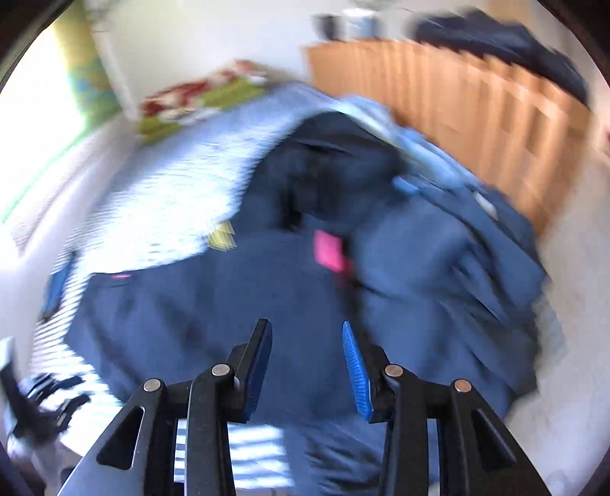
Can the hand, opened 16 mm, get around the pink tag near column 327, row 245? no
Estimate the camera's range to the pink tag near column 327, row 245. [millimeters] 280 mm
